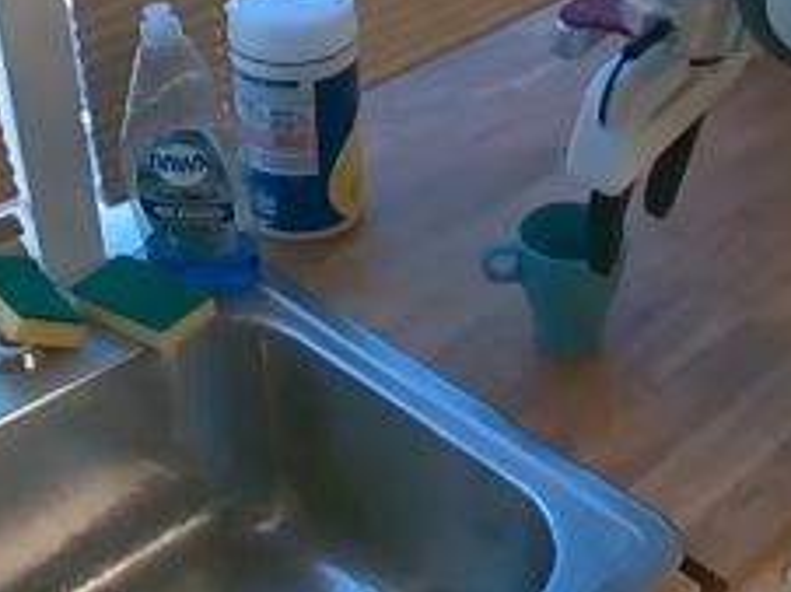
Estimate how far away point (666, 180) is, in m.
0.994
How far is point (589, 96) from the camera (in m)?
0.833
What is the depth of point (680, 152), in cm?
97.7
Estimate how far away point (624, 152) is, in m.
0.839
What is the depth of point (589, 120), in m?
0.837
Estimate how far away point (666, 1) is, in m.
0.834
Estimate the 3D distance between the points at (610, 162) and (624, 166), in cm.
1.6
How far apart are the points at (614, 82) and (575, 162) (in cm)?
6.2
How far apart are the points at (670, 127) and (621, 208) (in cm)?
6.0
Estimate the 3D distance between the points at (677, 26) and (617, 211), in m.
0.134
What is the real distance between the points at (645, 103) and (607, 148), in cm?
3.5
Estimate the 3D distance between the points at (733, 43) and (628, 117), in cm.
8.5
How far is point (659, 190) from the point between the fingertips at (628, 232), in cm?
4.3
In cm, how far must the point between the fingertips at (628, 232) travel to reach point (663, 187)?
4.4
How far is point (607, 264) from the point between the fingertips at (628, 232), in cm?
5.0
